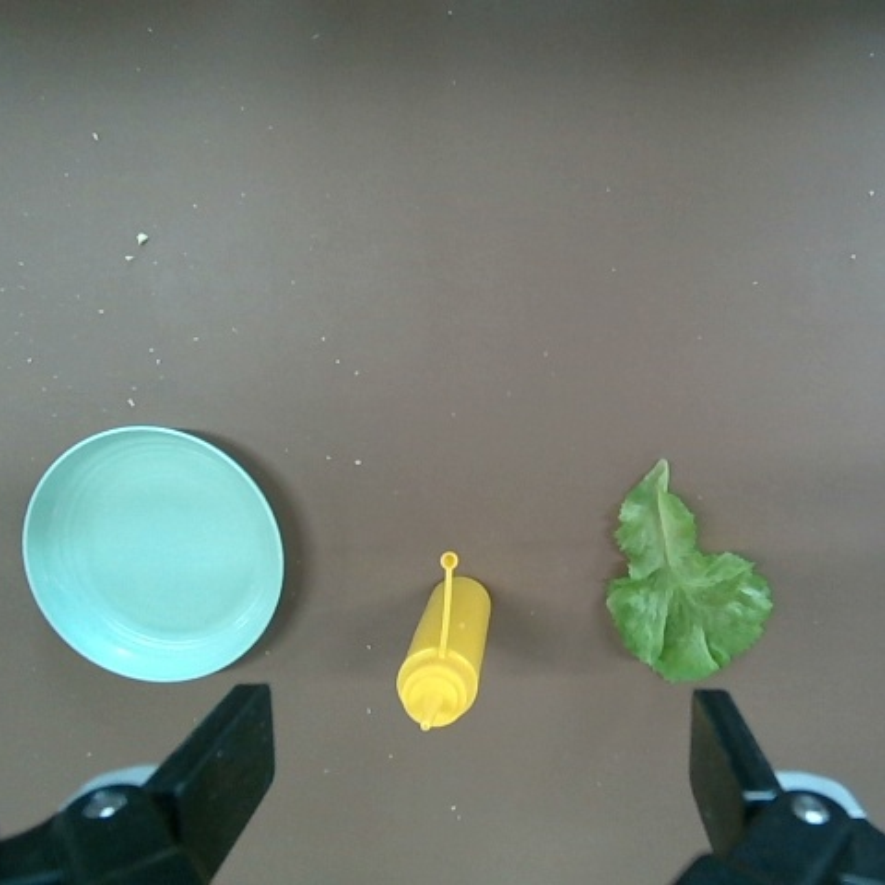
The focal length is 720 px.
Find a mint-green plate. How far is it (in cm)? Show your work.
Position in the image: (152, 539)
Endpoints: (24, 554), (283, 554)
Size in the image = 283 − 24 = 259 px
Actual size ≈ 19.6 cm
Distance from the camera = focal length × actual size / size in the image = 720 × 19.6 / 259 = 54.5 cm
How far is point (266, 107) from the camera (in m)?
0.509
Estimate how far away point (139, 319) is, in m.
0.532
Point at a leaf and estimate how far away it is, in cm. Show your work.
Position in the image: (688, 607)
Endpoints: (620, 523), (733, 657)
Size in the image = √((733 − 620)² + (657 − 523)²) = 175 px
Actual size ≈ 13.9 cm
Distance from the camera = focal length × actual size / size in the image = 720 × 13.9 / 175 = 57.2 cm
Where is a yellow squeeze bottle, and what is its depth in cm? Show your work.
Position in the image: (443, 664)
Endpoints: (415, 632), (481, 656)
Size in the image = √((481 − 415)² + (656 − 632)²) = 70 px
Actual size ≈ 4.3 cm
Distance from the camera = focal length × actual size / size in the image = 720 × 4.3 / 70 = 44.2 cm
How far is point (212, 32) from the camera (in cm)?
50.3
